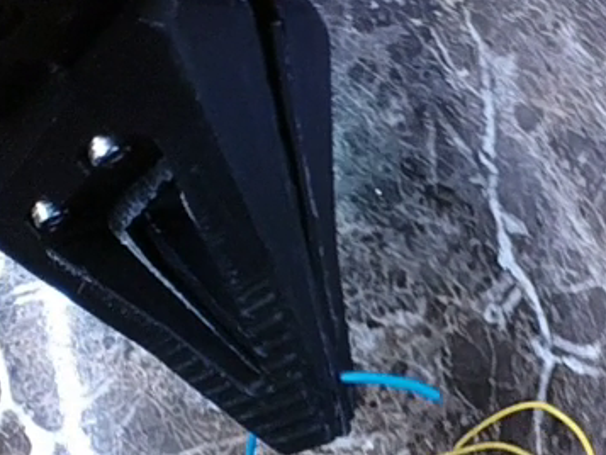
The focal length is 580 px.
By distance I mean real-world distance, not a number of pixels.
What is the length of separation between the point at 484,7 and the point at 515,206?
0.120 metres

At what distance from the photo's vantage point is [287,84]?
0.098 m

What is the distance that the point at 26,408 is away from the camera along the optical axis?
22.5 centimetres

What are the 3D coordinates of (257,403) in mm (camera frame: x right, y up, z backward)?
(-9, -31, -101)

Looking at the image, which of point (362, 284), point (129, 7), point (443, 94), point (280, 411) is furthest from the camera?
point (443, 94)

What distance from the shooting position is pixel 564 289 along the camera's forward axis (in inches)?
9.22

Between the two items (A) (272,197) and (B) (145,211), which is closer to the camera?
(A) (272,197)

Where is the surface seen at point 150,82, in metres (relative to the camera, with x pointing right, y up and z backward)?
(-0.021, 0.020, -0.077)

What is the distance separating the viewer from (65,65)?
79 millimetres

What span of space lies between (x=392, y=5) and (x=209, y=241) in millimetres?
247

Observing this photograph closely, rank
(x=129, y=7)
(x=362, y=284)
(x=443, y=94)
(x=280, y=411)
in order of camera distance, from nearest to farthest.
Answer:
(x=129, y=7)
(x=280, y=411)
(x=362, y=284)
(x=443, y=94)

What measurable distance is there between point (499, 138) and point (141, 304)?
8.23 inches

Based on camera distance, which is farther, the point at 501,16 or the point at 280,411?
the point at 501,16

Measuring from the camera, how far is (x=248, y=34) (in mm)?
89

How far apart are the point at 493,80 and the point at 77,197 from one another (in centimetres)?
23.4

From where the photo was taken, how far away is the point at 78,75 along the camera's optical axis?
7.9cm

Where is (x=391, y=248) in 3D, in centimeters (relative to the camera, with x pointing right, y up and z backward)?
(3.7, -0.9, -24.5)

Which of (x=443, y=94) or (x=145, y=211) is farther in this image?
(x=443, y=94)

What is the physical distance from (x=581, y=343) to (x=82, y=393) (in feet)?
0.698

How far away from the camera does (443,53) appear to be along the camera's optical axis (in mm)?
282

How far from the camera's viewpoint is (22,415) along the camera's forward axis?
0.734ft

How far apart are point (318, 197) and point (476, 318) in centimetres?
15.4

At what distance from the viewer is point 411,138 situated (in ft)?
0.866
